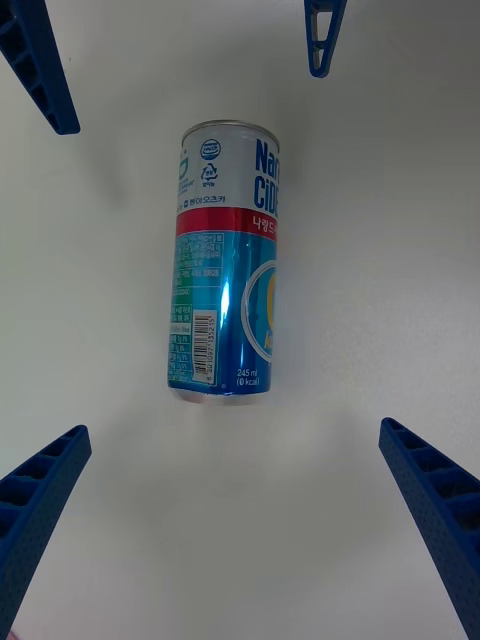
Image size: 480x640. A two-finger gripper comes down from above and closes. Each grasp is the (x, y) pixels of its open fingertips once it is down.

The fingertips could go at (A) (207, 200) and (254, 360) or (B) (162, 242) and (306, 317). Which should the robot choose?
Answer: B

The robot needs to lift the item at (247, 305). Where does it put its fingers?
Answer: [[168, 269], [299, 269]]

